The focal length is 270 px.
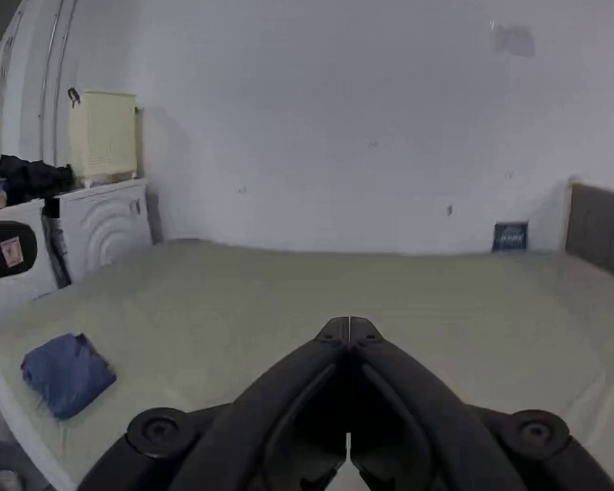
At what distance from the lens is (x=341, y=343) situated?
0.293 feet

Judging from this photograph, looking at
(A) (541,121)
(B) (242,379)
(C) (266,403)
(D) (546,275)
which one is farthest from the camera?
(A) (541,121)

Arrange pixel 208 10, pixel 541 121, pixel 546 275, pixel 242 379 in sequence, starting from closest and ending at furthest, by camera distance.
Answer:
1. pixel 242 379
2. pixel 546 275
3. pixel 541 121
4. pixel 208 10

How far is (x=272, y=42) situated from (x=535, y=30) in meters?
1.286

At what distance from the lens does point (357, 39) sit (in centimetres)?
94.6

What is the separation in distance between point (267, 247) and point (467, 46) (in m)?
1.345

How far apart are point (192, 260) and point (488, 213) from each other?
131.9 cm

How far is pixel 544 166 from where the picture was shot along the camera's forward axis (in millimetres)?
861

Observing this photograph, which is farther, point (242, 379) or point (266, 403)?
point (242, 379)

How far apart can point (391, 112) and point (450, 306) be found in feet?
2.655

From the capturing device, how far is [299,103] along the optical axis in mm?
1118

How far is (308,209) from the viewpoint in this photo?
1252mm

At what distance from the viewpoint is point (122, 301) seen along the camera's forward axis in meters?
0.782

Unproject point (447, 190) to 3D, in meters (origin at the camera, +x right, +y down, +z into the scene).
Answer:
(0.599, -0.224, 1.040)

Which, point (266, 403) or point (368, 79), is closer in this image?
point (266, 403)

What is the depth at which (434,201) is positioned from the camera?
107.2 centimetres

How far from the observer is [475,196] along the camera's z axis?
1.010 m

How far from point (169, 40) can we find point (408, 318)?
6.139ft

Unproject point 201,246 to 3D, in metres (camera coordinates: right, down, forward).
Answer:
(-0.544, 0.019, 1.362)

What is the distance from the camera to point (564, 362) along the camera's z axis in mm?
367

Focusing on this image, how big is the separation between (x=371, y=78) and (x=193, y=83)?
0.968 metres

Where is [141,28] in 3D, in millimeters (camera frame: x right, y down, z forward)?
(-1212, -1367, 1236)
